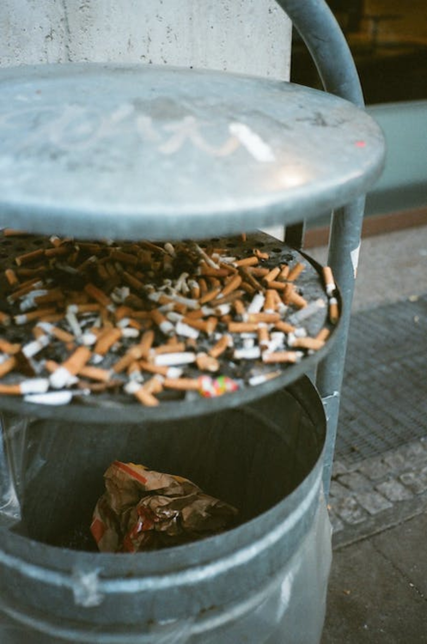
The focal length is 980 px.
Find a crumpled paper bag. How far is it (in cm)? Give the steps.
Pixel: (154, 511)
Edges: (95, 509), (236, 513)
Span in pixels = sqrt((236 - 95)^2 + (513 - 509)^2) = 141 px
Actual span ≈ 13.0 cm
Depth = focal length * actual span / span in pixels = 980 * 13.0 / 141 = 90.4 cm
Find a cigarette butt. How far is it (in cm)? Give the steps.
Pixel: (33, 315)
Edges: (15, 321), (55, 309)
Span in pixels = sqrt((55 - 15)^2 + (321 - 309)^2) = 42 px
Actual span ≈ 3.2 cm
Depth = focal length * actual span / span in pixels = 980 * 3.2 / 42 = 74.7 cm
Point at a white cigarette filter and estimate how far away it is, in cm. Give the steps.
Pixel: (174, 359)
Edges: (154, 360), (195, 356)
Span in pixels = sqrt((195 - 154)^2 + (360 - 356)^2) = 41 px
Actual span ≈ 3.0 cm
Depth = focal length * actual span / span in pixels = 980 * 3.0 / 41 = 71.7 cm
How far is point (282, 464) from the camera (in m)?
0.920
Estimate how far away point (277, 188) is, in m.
0.629
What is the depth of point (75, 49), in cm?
115.1
